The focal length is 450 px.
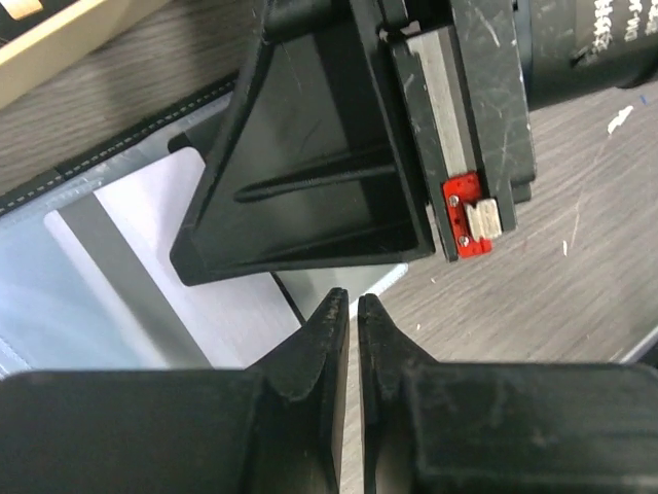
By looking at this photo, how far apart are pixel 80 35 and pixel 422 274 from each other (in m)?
0.157

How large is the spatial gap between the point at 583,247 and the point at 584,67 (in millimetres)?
203

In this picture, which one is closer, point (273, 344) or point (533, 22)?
point (533, 22)

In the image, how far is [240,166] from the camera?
0.120m

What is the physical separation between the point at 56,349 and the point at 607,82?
0.549 ft

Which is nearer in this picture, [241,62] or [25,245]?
[25,245]

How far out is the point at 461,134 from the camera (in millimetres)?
87

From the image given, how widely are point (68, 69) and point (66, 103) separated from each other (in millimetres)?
10

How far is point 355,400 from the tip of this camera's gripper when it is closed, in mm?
73

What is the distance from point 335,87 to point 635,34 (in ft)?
0.209

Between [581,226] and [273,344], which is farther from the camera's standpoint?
[581,226]

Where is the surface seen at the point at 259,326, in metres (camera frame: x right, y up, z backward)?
(-0.025, -0.030, -0.167)

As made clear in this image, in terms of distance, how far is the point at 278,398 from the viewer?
1.59 inches

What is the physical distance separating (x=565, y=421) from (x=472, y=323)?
0.207m

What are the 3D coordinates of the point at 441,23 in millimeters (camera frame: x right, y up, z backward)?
(21, 41, -80)

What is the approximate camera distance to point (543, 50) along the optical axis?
8.5 centimetres

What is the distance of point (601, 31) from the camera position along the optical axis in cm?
8.3

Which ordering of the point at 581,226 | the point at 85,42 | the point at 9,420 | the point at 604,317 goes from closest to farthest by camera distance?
the point at 9,420 → the point at 85,42 → the point at 581,226 → the point at 604,317

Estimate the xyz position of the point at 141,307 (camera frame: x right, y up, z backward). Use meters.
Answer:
(-0.062, -0.020, -0.151)

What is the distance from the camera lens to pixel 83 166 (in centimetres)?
14.6

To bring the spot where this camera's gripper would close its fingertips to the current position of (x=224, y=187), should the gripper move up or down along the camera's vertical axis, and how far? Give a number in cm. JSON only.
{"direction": "up", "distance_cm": 3.5}

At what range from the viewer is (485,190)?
9.0 centimetres

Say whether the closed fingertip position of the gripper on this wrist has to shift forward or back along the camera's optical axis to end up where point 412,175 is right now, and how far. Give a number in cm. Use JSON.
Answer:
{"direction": "back", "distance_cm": 5.0}

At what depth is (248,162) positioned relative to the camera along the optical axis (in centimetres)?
11.9

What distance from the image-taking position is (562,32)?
8.3 cm

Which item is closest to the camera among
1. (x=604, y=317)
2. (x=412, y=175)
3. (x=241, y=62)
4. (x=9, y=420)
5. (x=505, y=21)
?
(x=9, y=420)

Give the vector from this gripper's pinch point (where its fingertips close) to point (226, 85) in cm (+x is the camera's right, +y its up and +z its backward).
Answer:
(-4.4, 7.6, -1.2)
